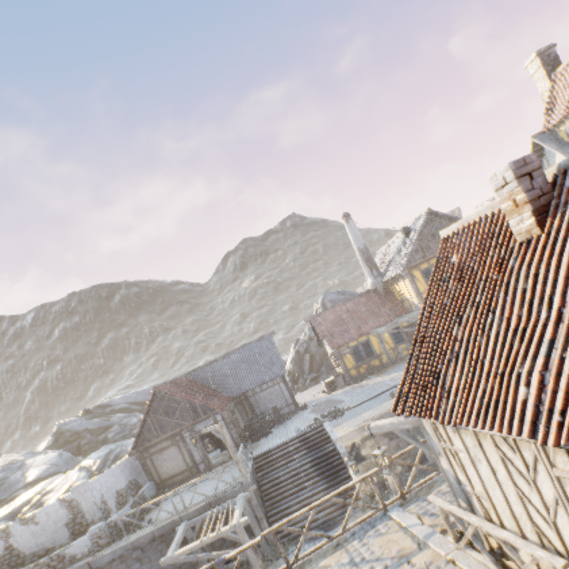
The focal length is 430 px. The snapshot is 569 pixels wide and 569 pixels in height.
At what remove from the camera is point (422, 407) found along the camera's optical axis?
789 centimetres

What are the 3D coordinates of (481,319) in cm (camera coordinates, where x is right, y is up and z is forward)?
(333, -63, 717)

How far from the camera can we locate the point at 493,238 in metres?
8.01

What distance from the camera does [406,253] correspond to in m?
29.9

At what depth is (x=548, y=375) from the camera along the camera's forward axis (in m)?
5.37

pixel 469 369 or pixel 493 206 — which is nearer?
pixel 469 369

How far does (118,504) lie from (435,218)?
86.2ft

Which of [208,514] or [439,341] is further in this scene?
[208,514]

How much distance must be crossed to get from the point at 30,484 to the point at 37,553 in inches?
481

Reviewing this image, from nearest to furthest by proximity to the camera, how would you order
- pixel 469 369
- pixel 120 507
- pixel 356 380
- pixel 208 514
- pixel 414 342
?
pixel 469 369 < pixel 414 342 < pixel 208 514 < pixel 120 507 < pixel 356 380

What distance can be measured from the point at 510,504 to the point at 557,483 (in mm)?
1564

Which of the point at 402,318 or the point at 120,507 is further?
the point at 402,318

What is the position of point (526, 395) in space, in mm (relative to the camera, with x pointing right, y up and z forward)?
(3213, -1489, 5529)

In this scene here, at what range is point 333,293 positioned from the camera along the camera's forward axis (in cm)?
4339

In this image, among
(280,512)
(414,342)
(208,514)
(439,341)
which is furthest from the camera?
(280,512)

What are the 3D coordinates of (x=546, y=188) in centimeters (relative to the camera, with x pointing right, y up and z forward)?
(407, 144, 681)

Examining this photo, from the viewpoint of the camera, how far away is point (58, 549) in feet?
64.8

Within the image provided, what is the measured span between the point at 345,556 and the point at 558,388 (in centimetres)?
728

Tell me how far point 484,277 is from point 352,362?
81.8 feet

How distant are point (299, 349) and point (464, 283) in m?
34.1

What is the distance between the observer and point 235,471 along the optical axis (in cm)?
2222

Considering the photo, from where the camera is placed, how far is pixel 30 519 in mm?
19910

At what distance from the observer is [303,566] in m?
10.1
